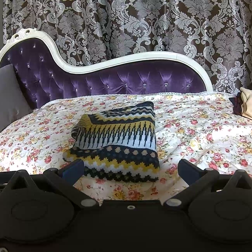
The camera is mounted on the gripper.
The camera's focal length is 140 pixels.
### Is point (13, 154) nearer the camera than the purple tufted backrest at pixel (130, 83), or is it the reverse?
point (13, 154)

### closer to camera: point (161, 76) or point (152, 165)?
point (152, 165)

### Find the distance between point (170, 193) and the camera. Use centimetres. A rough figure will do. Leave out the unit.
21

